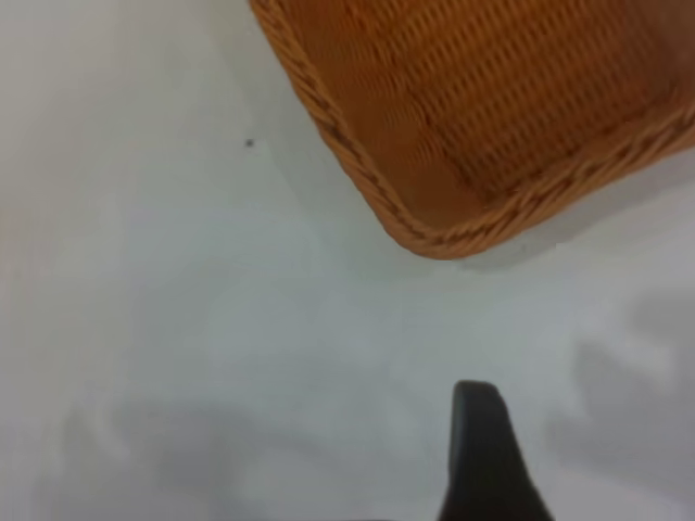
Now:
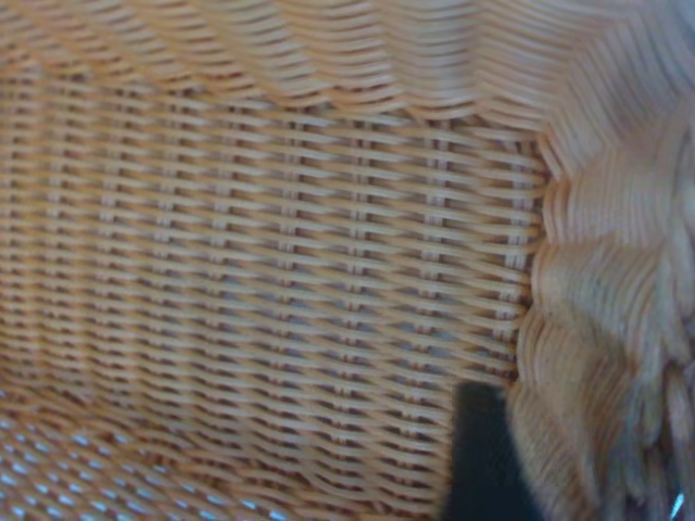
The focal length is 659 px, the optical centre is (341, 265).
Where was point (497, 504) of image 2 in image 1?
on the gripper
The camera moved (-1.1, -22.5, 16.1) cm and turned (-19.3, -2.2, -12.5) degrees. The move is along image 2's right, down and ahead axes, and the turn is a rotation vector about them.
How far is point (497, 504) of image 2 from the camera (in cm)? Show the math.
Same point in image 1: it moves with the camera, so can't triangulate
Depth by eye: about 8.6 cm
